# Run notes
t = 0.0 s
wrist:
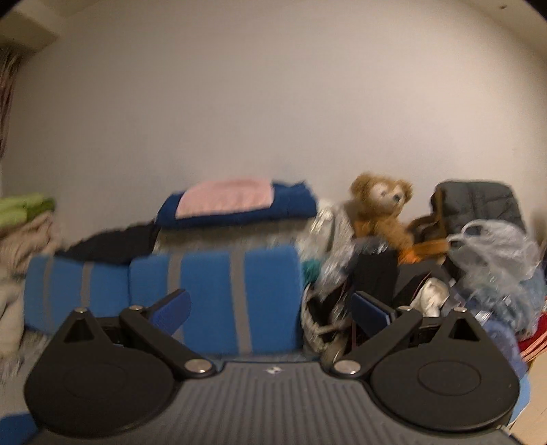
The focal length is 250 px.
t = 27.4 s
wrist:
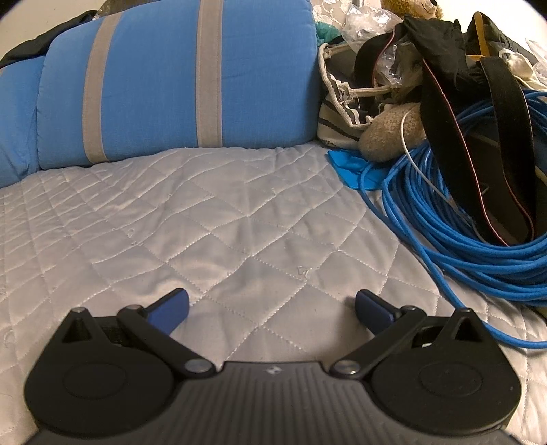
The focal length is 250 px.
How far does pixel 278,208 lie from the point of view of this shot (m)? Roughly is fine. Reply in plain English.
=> It's about 0.24 meters away.
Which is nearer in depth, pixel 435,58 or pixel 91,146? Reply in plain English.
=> Pixel 435,58 is nearer the lens.
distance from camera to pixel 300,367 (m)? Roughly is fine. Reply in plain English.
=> About 0.06 meters from the camera.
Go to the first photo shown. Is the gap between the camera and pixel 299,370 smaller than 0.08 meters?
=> Yes.
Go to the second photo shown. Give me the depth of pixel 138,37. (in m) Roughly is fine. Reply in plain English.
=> Approximately 0.29 meters.
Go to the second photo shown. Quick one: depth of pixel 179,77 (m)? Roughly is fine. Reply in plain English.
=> Estimated at 0.33 meters.
